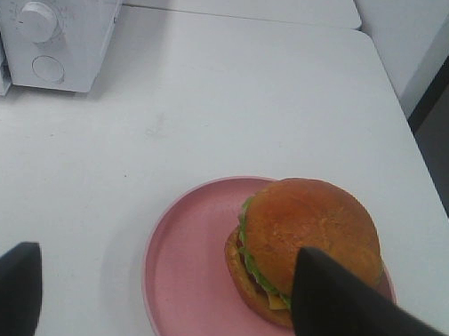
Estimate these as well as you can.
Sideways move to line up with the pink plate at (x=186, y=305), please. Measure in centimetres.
right 1.5 cm
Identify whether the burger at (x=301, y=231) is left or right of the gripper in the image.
right
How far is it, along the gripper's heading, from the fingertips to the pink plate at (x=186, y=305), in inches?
7.7 in
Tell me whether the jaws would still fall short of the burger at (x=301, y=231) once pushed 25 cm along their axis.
no
